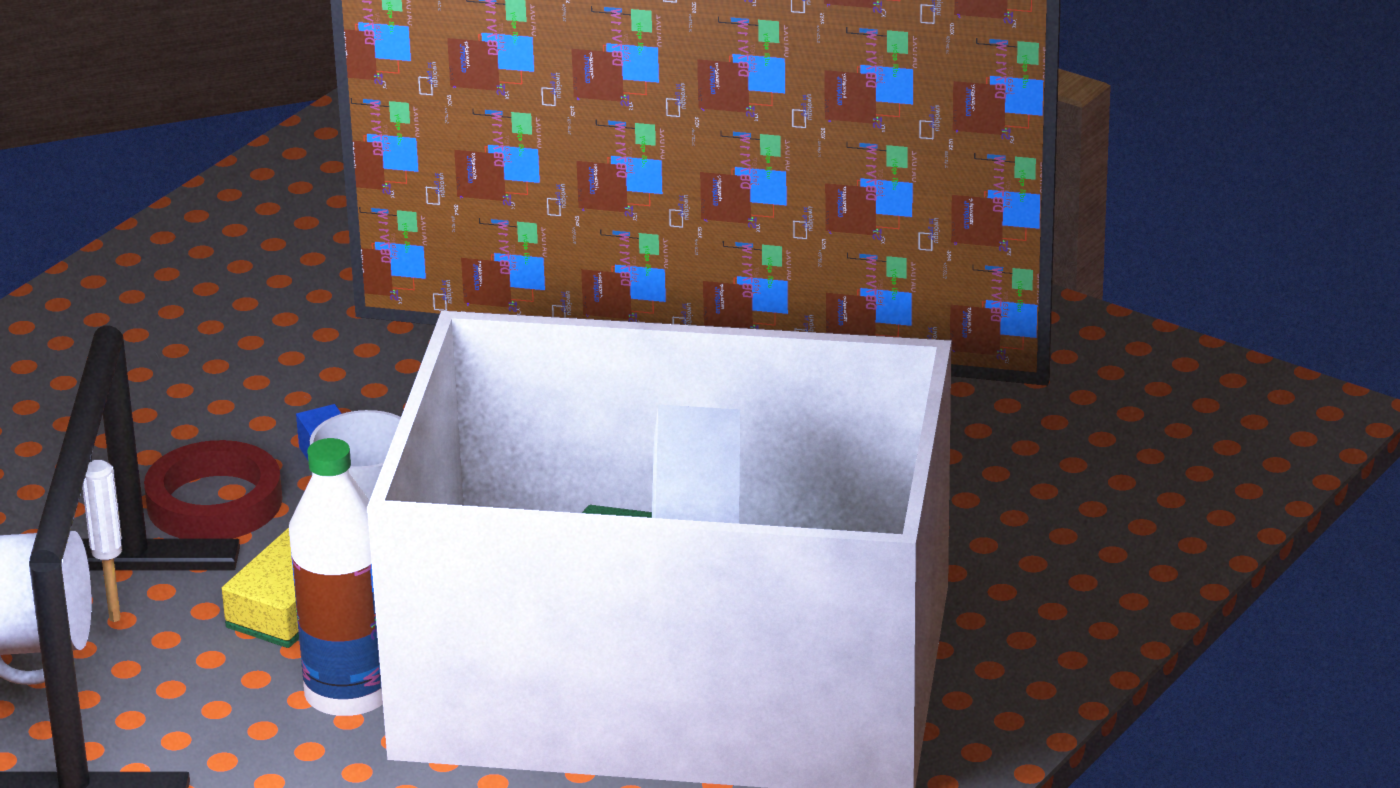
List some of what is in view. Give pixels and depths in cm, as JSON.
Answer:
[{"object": "monitor", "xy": [709, 165], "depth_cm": 306.5}, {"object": "bottle", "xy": [335, 587], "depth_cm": 293.2}]

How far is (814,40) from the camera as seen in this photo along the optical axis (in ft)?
9.805

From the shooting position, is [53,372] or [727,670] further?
[53,372]

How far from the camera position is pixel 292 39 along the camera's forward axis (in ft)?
18.169

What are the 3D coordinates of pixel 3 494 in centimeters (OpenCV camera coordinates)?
(-55.2, 8.0, 324.7)

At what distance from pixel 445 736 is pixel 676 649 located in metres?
0.193

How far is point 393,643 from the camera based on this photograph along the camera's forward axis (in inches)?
113.83

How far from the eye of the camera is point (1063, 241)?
4305 mm

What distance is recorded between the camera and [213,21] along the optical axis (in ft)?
18.012

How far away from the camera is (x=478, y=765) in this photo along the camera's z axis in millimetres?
2940

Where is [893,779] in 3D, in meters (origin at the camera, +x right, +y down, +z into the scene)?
(0.137, 0.272, 2.892)

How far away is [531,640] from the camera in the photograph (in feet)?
9.423

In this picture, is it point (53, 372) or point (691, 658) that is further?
point (53, 372)

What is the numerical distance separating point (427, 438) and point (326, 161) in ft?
2.505

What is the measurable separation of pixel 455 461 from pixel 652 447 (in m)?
0.149

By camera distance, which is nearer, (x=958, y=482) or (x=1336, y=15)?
(x=958, y=482)

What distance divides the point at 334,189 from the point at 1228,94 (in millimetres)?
2188

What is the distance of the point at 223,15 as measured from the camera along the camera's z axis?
18.011 ft
